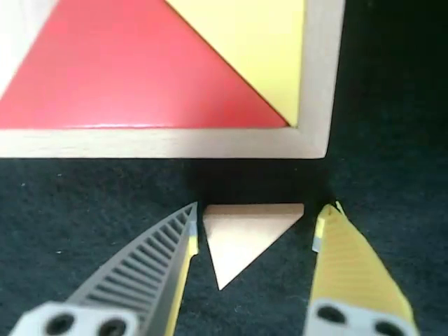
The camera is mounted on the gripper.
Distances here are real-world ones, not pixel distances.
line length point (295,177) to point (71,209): 8.8 centimeters
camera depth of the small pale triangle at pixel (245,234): 11.8 centimeters
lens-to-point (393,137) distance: 9.9 centimeters
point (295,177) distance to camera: 10.9 centimeters
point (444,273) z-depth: 11.4 centimeters
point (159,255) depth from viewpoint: 9.3 centimeters
